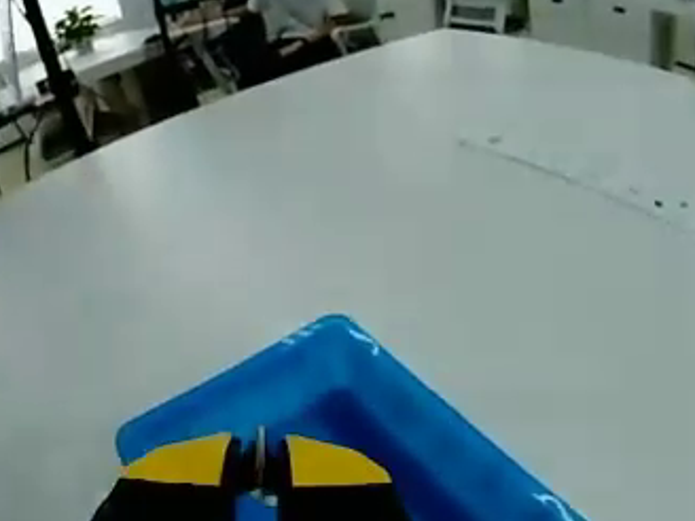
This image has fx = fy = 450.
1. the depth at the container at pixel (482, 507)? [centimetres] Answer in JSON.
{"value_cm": 16.1}
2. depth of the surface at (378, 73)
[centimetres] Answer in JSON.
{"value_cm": 73.6}
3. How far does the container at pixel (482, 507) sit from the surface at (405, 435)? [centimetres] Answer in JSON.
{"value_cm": 5.1}
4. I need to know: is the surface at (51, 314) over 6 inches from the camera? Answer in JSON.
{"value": true}
